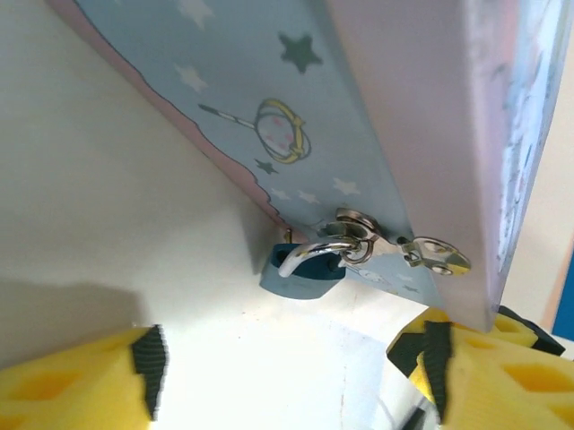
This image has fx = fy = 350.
Please compute the straight-line distance between the padlock seen at [300, 276] and point [434, 398].
A: 1.3 cm
B: 3.1 cm
C: 4.9 cm
D: 2.0 cm

C

What distance is the metal hasp seen at [395, 249] from the camera at?
A: 2.7 cm
B: 5.1 cm
C: 9.7 cm
D: 18.2 cm

C

Checking: how far is the padlock seen at [300, 276] from my camera right now?
A: 11.0 cm
B: 5.7 cm

A

Along the viewing direction, how far away is point [189, 319]?
A: 21.0 cm
B: 39.8 cm
C: 75.2 cm
D: 11.1 cm

D

